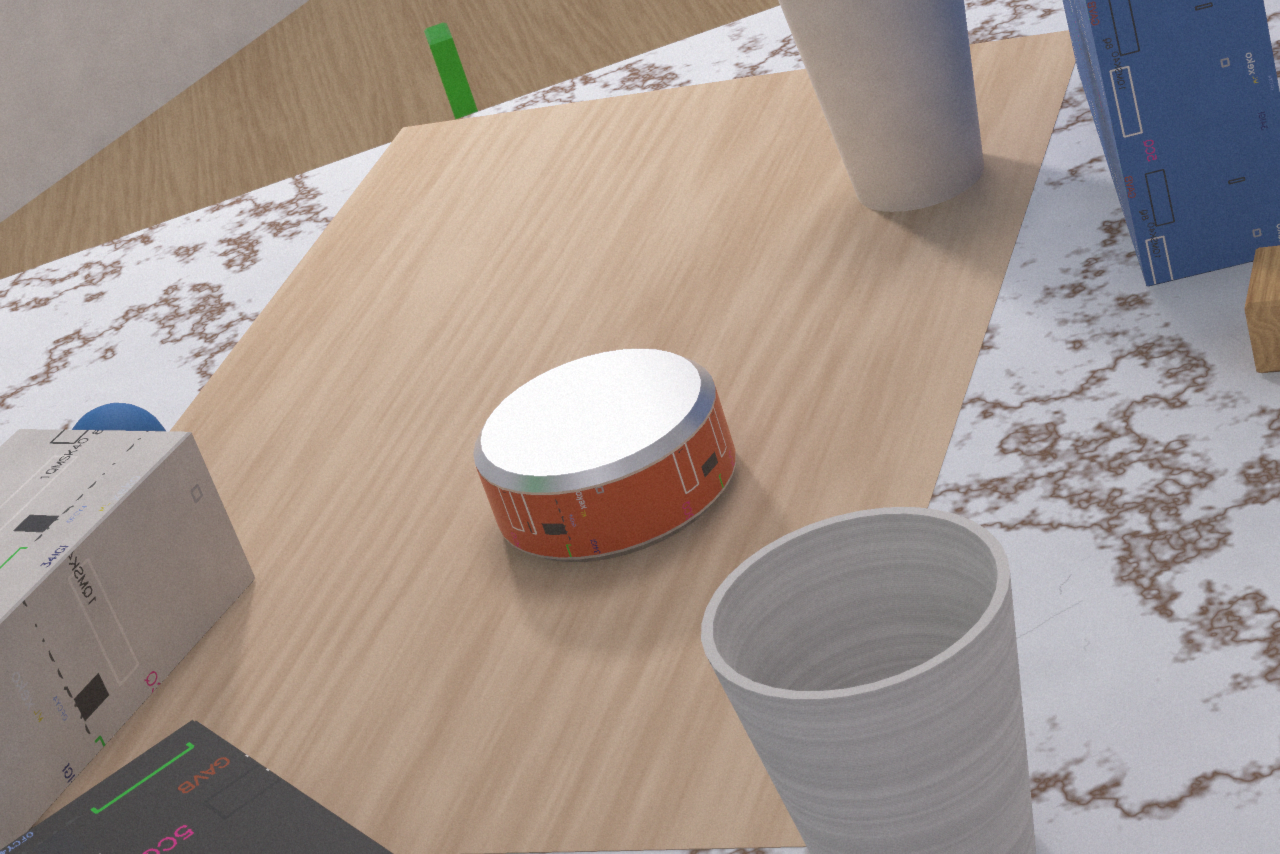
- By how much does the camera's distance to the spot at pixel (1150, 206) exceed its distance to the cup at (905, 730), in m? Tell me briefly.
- by 0.275 metres
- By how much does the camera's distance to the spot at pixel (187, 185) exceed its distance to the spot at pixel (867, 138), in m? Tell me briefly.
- by 2.632 metres
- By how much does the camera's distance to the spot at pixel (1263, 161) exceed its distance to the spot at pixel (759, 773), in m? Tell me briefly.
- by 0.144 metres
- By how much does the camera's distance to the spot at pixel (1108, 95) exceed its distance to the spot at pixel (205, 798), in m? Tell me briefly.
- by 0.115 metres
